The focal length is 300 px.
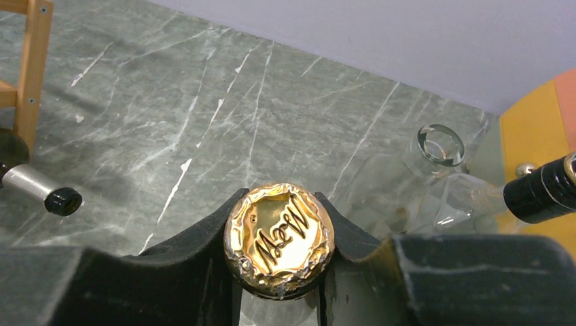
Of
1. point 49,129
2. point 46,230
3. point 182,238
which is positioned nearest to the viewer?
point 182,238

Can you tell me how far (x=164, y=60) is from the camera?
0.496m

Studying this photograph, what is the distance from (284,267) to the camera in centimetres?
8.6

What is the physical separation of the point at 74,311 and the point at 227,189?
0.381 metres

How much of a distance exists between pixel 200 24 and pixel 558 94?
0.543 metres

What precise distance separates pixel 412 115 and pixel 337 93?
0.440 ft

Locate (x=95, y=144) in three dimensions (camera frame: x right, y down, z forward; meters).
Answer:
(-0.282, -0.025, 0.417)

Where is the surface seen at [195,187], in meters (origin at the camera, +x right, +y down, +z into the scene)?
(-0.135, 0.035, 0.406)

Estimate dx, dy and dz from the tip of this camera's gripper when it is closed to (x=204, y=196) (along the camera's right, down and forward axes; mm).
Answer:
(-116, 29, 253)

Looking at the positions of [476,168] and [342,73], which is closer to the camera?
[476,168]

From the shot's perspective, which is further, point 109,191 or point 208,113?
point 208,113

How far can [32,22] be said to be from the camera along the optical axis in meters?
0.309

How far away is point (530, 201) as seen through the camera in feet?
0.562

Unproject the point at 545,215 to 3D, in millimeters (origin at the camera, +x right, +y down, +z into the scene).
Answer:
(148, 32, 171)

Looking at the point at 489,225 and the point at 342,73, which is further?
the point at 342,73

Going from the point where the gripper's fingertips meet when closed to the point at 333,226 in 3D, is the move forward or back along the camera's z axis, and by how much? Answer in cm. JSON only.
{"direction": "back", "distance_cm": 5.5}

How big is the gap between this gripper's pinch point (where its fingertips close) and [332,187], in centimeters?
28.8

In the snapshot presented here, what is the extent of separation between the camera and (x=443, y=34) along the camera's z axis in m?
0.447

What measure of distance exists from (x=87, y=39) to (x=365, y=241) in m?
0.603

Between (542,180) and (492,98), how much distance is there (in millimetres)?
424

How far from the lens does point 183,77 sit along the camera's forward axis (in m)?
0.486

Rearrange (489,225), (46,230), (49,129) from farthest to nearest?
1. (49,129)
2. (46,230)
3. (489,225)

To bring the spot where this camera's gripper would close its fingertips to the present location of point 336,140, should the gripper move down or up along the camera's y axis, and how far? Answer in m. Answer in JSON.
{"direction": "up", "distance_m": 0.052}

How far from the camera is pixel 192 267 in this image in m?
0.064

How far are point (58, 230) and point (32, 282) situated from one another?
0.430 m

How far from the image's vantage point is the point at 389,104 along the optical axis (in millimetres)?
511

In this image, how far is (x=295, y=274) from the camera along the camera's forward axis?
86 millimetres
